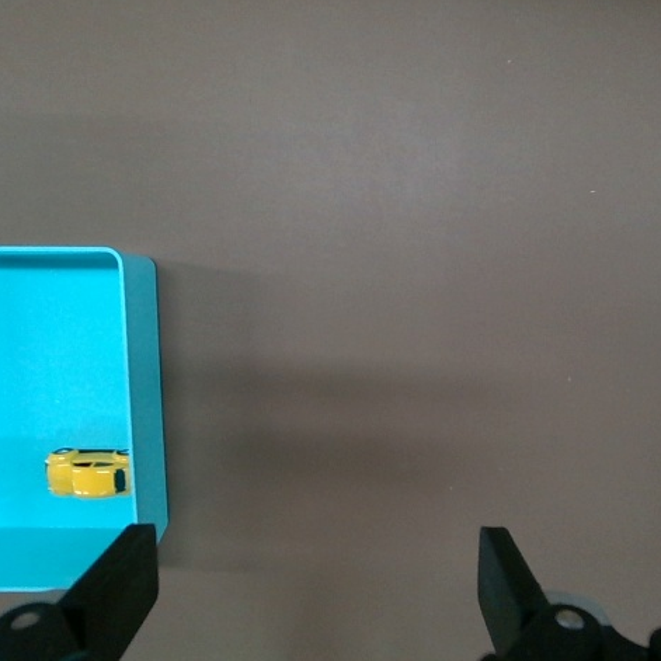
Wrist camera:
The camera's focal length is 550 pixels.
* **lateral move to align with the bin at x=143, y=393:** 19.4 cm left.
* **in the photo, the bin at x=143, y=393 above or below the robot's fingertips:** Above.
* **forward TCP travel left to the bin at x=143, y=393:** 35.6 cm.
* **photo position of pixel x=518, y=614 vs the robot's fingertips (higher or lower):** Lower.
